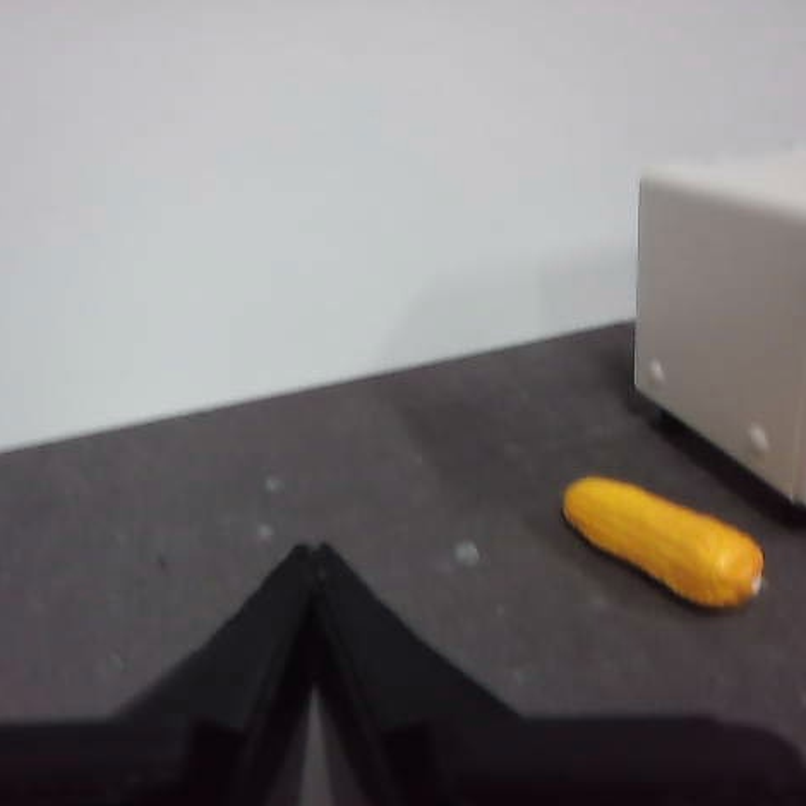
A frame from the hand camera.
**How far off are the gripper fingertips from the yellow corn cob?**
37.5 cm.

